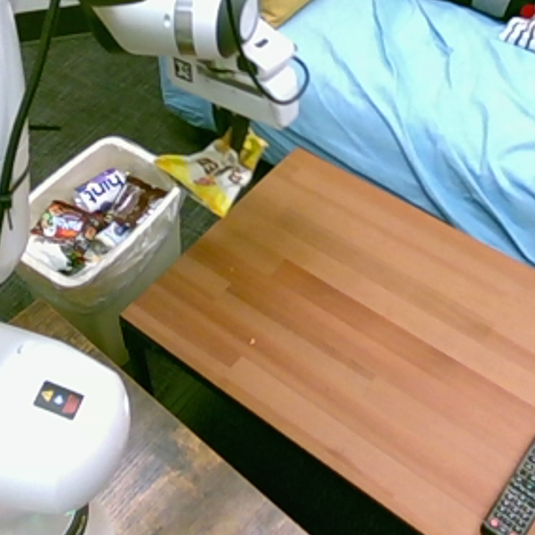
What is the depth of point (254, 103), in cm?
96.3
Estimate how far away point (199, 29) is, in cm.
80.1
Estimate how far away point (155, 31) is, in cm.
81.4
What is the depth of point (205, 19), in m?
0.795
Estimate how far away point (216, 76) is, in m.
0.988
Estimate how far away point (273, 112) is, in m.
0.947
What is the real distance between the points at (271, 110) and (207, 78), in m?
0.109
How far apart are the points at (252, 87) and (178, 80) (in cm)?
13.6
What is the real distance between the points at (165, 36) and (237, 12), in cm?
8.3
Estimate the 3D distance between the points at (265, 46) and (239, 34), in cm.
11.2
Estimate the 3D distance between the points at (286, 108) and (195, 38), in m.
0.185
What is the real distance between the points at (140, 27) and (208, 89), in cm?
21.1
